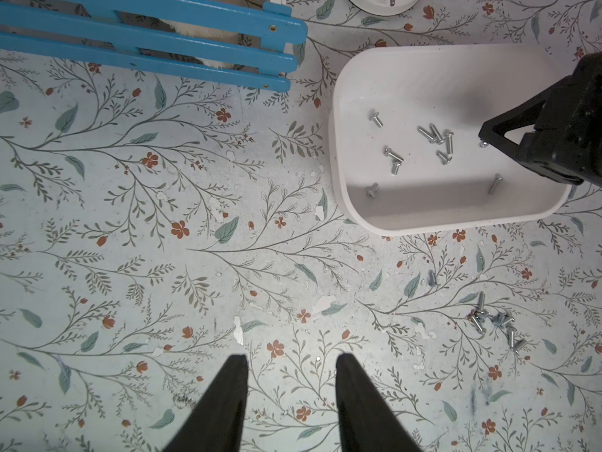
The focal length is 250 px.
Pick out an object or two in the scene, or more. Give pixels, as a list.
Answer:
- white storage box [421, 226]

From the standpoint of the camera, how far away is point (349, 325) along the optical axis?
0.297 metres

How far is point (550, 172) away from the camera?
0.207 m

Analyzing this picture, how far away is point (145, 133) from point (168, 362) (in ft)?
0.759

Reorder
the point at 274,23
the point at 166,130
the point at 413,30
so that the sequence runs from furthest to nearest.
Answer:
the point at 413,30 → the point at 166,130 → the point at 274,23

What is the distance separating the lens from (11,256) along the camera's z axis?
0.828ft

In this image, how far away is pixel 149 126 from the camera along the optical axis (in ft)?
0.882

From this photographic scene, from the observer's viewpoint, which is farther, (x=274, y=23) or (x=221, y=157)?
(x=221, y=157)

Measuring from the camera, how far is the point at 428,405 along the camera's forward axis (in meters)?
0.312

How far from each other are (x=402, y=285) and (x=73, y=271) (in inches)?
14.28

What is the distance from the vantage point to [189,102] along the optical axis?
27.4cm

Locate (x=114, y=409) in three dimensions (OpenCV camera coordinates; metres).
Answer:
(-0.197, 0.182, 0.265)

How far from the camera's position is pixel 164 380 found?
27.1 cm

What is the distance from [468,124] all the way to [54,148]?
1.526ft

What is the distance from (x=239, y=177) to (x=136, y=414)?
261 mm

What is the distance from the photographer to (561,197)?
0.261m

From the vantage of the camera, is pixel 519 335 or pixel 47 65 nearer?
pixel 47 65

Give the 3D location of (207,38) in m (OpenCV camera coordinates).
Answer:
(-0.083, -0.156, 0.222)
